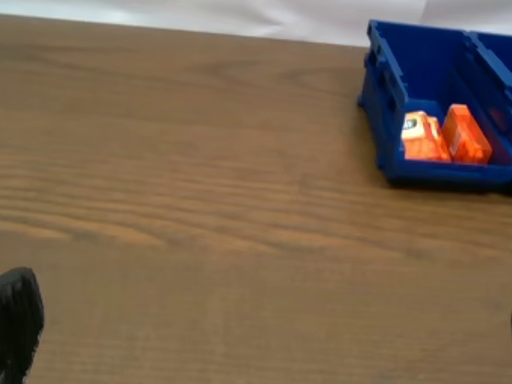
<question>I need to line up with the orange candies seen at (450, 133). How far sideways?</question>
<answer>136 mm right.</answer>
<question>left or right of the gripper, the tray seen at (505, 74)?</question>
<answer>Right.</answer>
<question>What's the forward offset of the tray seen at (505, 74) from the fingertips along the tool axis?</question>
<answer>About 314 mm.</answer>
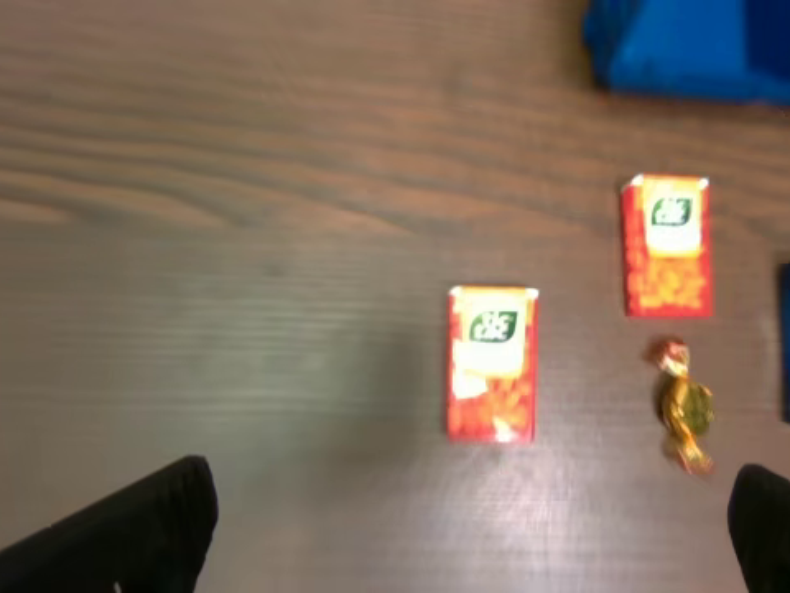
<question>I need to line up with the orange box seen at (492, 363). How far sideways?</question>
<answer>6 mm right.</answer>
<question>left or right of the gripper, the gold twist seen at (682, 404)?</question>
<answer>Right.</answer>
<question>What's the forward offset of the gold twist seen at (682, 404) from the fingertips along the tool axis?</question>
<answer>About 123 mm.</answer>
